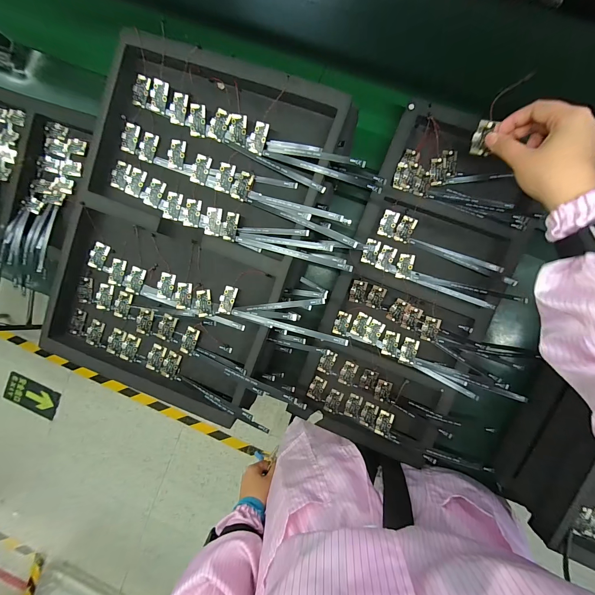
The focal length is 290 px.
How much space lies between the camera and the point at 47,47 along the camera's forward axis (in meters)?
0.517

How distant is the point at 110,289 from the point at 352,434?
0.417 metres

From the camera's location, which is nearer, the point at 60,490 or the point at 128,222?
the point at 128,222

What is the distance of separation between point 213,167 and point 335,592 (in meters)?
0.438

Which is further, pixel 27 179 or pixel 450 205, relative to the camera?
pixel 27 179

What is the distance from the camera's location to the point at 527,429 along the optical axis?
41.7 cm

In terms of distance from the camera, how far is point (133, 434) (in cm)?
135.5

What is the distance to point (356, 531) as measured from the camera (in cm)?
23.0

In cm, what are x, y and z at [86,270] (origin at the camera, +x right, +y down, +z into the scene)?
(-30.7, -3.9, 41.6)

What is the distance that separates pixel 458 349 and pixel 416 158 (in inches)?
11.01

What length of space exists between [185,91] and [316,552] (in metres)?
0.514

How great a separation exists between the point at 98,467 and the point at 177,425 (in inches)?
19.07

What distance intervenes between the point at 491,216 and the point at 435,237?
0.077m

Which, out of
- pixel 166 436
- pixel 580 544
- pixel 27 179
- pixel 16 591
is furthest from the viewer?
pixel 16 591

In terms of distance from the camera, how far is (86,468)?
1.394m

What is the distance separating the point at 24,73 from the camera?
0.524 m

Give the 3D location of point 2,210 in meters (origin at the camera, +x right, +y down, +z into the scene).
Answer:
(-0.491, -0.145, 0.475)

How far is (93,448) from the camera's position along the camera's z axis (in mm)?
1370

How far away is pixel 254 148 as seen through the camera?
0.368 meters

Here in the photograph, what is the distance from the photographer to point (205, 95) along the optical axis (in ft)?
1.215

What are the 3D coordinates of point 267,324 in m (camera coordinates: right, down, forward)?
(-0.038, 0.033, 0.356)

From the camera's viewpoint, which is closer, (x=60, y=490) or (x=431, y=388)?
(x=431, y=388)

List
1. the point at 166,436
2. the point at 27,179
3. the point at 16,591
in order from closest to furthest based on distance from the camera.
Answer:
the point at 27,179
the point at 166,436
the point at 16,591
